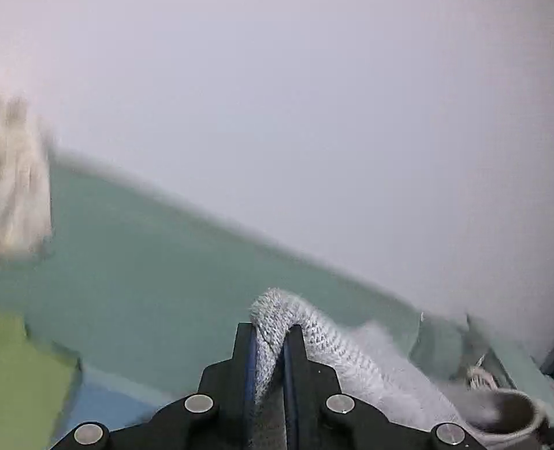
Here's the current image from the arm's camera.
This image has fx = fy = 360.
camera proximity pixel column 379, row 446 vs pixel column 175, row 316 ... Pixel column 379, row 446
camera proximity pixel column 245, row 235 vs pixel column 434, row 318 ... Pixel column 245, row 235
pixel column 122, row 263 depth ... 24.2 inches
